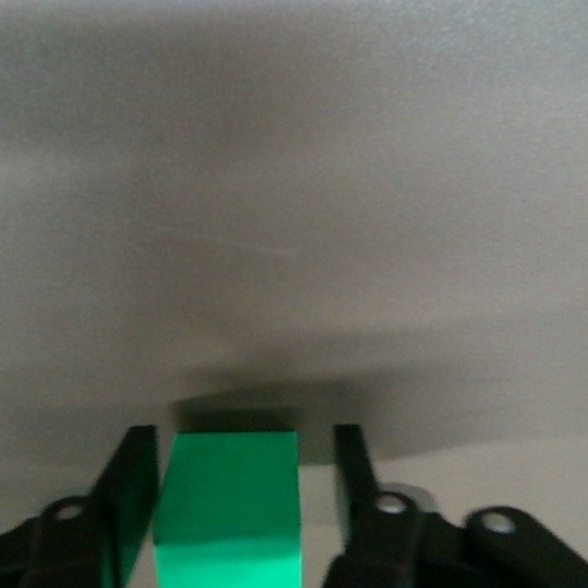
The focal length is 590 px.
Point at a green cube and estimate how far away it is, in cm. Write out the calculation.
Pixel: (230, 511)
Edge pixels: (154, 516), (301, 516)
Size in the image = 301 - 154 = 147 px
Real size ~ 3.4 cm
Distance = focal length * real size / size in the image = 590 * 3.4 / 147 = 13.6 cm
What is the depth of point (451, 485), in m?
0.173
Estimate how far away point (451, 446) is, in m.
0.168
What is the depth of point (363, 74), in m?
0.132
